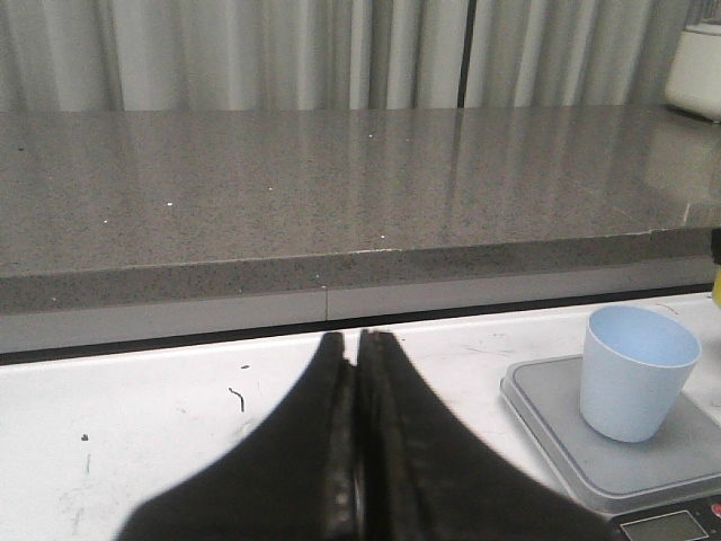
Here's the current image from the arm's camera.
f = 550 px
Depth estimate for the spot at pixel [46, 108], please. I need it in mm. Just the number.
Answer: 1072
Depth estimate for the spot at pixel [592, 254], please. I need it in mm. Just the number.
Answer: 626
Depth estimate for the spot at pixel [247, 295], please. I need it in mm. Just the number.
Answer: 563
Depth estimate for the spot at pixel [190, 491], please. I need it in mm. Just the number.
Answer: 62
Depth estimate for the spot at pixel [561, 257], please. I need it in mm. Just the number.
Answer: 620
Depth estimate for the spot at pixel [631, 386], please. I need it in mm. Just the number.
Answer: 386
